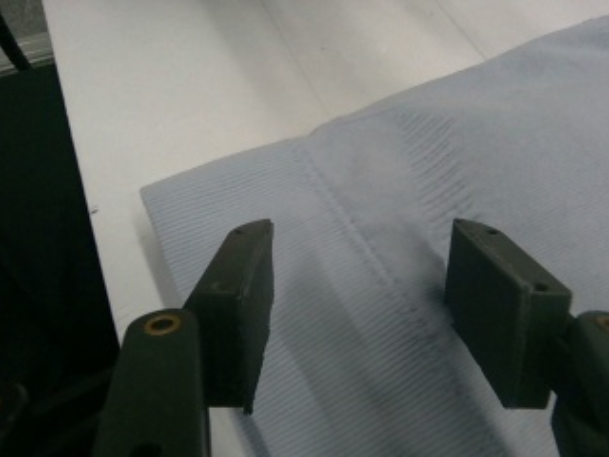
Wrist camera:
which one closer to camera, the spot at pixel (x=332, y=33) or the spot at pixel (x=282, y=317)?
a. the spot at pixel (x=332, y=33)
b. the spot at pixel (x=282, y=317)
b
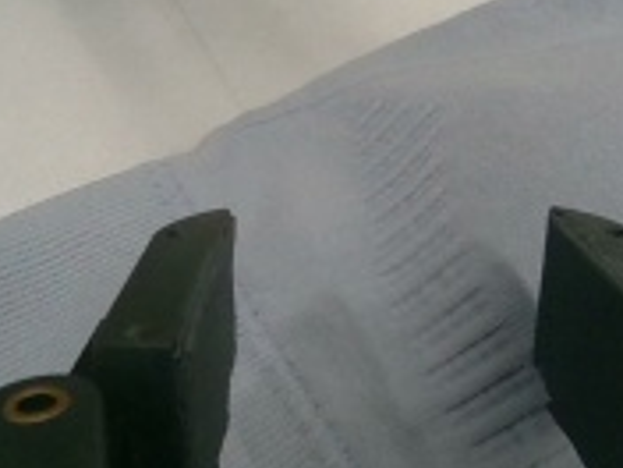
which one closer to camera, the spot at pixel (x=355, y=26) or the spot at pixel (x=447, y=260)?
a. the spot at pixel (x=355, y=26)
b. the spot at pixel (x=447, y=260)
b
